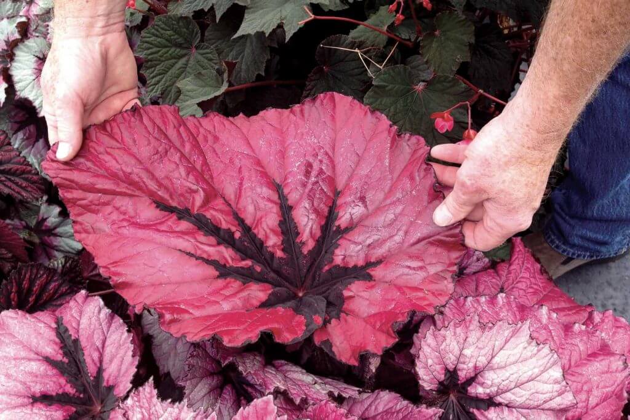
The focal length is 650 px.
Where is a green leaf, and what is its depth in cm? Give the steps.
Position in the image: (415, 99)
Opposite edges: (367, 93), (469, 98)
Size in pixels = sqrt((469 - 367)^2 + (98 - 93)^2) = 102 px
True size: about 12.0 cm
Depth = focal length * true size / size in pixels = 650 * 12.0 / 102 = 76.5 cm
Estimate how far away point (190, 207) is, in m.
0.547
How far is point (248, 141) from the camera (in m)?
0.563
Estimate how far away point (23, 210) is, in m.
0.787
